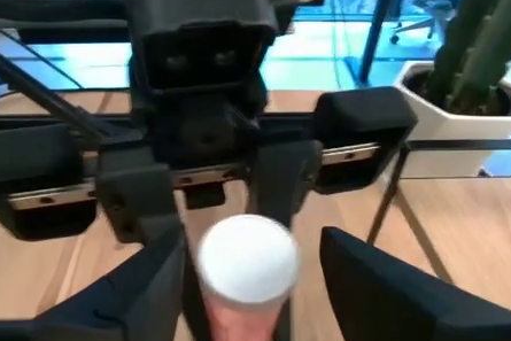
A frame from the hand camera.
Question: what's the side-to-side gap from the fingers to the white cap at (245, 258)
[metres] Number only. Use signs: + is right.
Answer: -0.005

